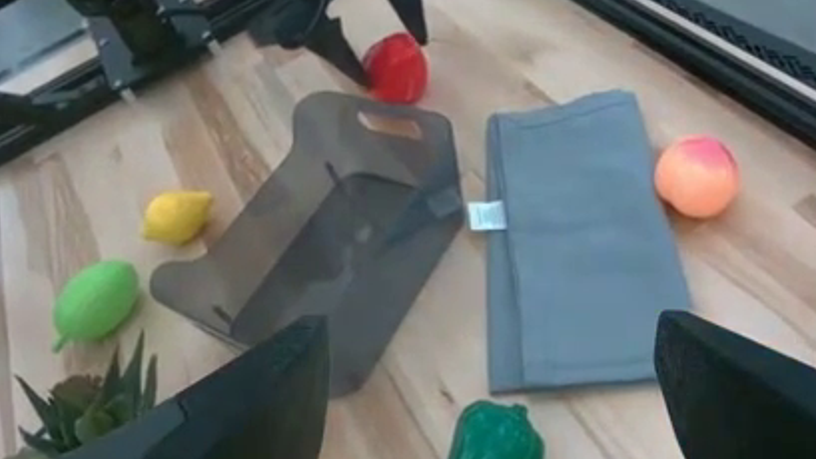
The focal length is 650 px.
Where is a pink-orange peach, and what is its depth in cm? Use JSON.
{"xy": [699, 180], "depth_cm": 40.5}
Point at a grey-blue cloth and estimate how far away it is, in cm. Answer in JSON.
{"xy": [583, 254], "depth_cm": 42.4}
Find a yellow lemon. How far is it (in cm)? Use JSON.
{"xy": [176, 214], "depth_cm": 52.1}
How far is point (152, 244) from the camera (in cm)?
55.4
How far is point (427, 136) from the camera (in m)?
0.458
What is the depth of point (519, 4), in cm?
62.9
